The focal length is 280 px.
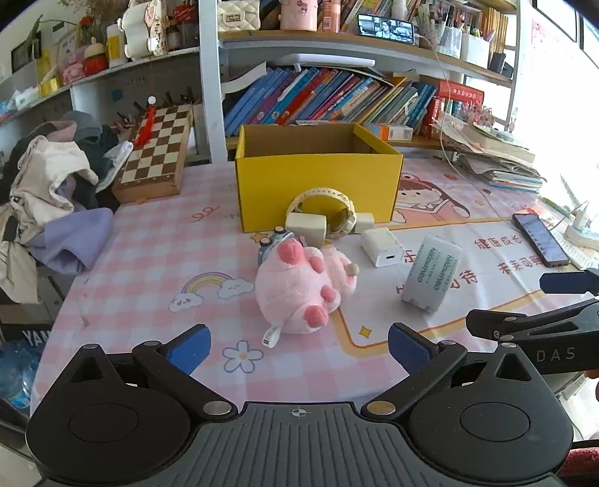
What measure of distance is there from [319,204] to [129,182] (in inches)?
15.29

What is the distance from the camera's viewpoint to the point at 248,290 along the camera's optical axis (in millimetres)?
323

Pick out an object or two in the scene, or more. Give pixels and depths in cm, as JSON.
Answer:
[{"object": "chessboard", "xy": [157, 154], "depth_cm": 50.8}, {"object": "open yellow box", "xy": [268, 181], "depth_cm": 36.4}, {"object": "pink plush pig", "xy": [300, 289], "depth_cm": 24.0}, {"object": "cream watch", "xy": [322, 210], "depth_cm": 39.0}]

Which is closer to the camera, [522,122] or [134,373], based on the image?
[134,373]

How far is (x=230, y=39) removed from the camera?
0.489 meters

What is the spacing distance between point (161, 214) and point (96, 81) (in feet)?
2.033

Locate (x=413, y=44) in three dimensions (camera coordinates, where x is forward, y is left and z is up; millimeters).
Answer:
(525, -296, 560)

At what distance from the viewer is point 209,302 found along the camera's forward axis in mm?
308

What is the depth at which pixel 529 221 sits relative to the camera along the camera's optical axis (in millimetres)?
450

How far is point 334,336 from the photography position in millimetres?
276

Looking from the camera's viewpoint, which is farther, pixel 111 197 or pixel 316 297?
pixel 111 197

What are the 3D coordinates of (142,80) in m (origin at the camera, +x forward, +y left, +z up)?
(0.682, 0.526, 0.594)

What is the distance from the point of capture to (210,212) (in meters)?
0.461

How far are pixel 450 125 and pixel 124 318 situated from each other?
0.925m

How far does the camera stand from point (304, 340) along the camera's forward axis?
0.272 m

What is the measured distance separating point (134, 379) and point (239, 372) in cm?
17.6

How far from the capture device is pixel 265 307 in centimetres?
25.0

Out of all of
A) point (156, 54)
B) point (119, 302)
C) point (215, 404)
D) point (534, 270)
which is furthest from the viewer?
point (156, 54)
